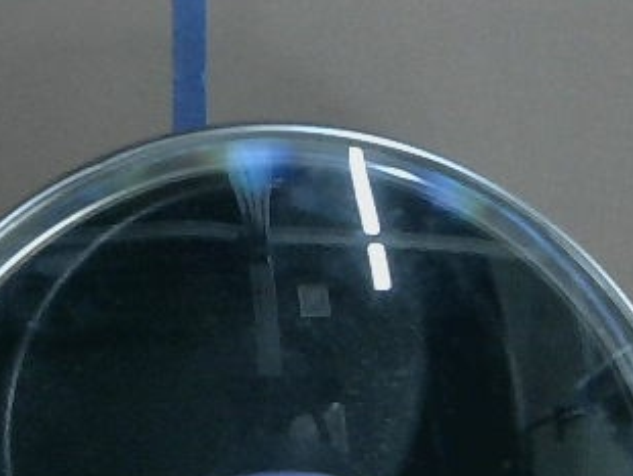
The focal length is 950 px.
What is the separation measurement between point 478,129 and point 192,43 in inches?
3.52

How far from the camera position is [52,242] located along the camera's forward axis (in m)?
0.24

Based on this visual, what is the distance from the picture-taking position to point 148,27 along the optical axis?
277 millimetres

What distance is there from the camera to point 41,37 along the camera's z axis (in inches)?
10.80

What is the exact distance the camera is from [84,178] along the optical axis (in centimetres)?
23.5

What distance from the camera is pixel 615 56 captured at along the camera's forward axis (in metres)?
0.29

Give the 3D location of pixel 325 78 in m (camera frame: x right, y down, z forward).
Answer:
(0.003, -0.048, 0.282)

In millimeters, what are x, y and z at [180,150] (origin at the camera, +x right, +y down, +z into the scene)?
(-34, -22, 237)

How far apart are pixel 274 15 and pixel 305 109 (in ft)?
0.10

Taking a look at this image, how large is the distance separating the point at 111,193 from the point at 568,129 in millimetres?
139

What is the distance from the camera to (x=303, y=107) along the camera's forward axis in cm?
28.2

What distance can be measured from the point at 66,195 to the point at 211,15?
77mm

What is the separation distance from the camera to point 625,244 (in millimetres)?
293

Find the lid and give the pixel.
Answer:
[288,348]

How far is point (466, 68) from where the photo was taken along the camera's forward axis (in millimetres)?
285
